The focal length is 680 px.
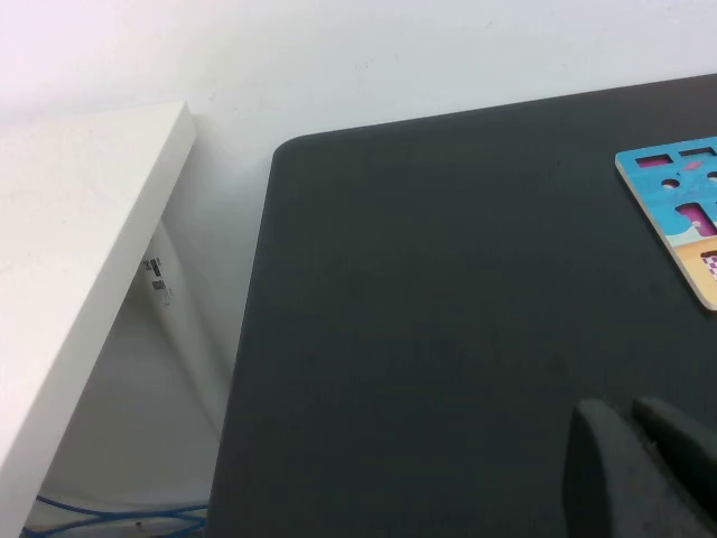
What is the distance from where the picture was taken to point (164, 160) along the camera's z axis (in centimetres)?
59.0

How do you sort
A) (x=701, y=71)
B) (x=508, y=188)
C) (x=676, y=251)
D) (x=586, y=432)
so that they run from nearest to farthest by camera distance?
(x=586, y=432), (x=676, y=251), (x=508, y=188), (x=701, y=71)

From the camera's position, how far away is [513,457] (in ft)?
1.129

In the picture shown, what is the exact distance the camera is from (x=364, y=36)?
2.009 ft

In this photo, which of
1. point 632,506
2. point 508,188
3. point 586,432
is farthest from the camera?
point 508,188

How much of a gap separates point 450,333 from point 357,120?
0.311 meters

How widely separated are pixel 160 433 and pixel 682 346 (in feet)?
2.194

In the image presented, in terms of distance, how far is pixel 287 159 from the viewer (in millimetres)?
619

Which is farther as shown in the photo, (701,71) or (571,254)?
(701,71)

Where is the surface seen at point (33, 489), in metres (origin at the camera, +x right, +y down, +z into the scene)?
(-0.176, 0.115, 0.369)

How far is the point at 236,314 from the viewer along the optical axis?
0.813 metres

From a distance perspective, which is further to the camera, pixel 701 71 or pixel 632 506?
pixel 701 71

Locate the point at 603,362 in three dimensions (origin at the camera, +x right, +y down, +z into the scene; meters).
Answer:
(0.136, 0.049, 0.386)

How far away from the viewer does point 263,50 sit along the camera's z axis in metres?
0.620

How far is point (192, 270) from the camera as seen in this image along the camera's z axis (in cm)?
77.4

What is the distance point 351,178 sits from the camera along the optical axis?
57.9 cm

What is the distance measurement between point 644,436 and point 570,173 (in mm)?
469

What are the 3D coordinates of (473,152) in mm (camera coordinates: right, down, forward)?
(96, -105, 585)

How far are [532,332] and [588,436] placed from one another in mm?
315

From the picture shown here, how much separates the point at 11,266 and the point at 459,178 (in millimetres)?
342

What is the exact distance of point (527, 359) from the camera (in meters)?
0.394

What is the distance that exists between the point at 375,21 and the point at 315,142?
0.391ft

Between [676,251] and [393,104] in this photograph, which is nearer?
[676,251]
